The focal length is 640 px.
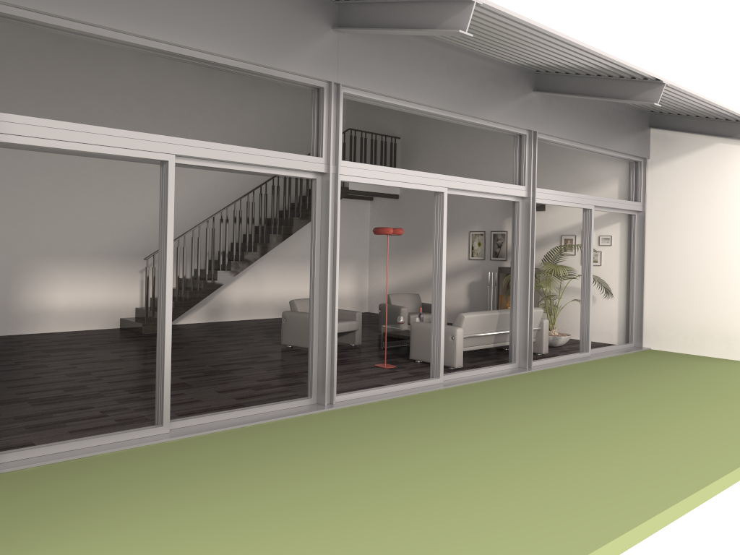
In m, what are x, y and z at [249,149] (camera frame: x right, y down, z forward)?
(-1.03, -0.88, 5.49)

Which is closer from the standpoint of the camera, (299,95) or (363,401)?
(363,401)

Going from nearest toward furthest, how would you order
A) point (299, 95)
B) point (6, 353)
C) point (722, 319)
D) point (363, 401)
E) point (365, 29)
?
1. point (365, 29)
2. point (363, 401)
3. point (6, 353)
4. point (722, 319)
5. point (299, 95)

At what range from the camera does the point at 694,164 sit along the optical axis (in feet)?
32.3

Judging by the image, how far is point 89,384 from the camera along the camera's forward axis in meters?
6.82

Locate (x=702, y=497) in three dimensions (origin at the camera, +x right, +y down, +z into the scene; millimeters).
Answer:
(2149, 1585, 4144)

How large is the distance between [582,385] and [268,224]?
25.9ft

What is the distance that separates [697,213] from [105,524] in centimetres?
928

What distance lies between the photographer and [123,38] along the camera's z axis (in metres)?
4.76

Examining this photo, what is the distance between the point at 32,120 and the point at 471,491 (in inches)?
150

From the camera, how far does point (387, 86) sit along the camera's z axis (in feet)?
21.3

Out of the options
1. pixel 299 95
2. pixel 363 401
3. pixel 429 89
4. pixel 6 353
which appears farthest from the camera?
pixel 299 95

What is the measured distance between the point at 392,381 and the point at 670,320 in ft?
17.3

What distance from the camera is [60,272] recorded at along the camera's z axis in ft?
35.5

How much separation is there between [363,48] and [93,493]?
4.50 m

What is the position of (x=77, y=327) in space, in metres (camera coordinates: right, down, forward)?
(-5.03, 1.28, 11.02)

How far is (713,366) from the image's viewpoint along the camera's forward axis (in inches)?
346

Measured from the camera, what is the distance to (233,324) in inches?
486

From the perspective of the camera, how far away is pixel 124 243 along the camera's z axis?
11.5m

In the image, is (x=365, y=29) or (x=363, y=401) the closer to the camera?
(x=365, y=29)

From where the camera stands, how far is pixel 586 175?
36.7 feet

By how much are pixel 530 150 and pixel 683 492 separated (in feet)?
16.4

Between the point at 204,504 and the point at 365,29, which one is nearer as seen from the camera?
the point at 204,504
